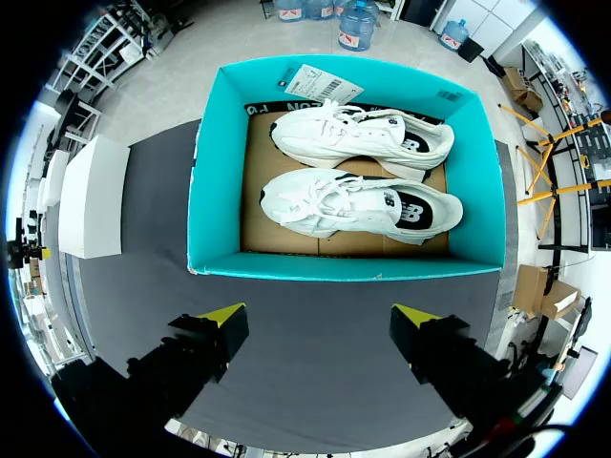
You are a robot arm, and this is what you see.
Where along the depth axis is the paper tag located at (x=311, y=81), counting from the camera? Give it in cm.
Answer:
It's 24.0 centimetres away.
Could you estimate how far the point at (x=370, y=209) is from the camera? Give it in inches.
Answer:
Close to 9.8 inches.
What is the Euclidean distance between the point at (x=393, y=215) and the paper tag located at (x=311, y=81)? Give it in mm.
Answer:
That's roughly 234 millimetres.
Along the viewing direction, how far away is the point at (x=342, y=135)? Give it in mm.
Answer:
Roughly 253 millimetres from the viewpoint.
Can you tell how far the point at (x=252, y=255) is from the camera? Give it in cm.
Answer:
The point at (x=252, y=255) sits about 30.4 centimetres away.
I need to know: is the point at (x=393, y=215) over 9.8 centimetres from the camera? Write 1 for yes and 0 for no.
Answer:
1
